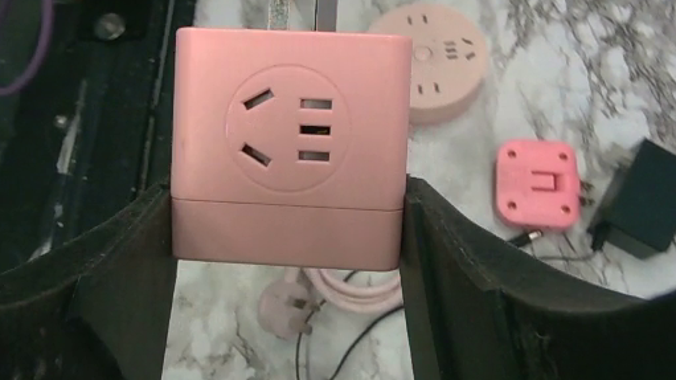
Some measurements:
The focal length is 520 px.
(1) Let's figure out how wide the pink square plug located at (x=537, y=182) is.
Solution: 2.3 in
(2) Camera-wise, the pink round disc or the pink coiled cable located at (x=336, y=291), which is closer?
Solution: The pink coiled cable
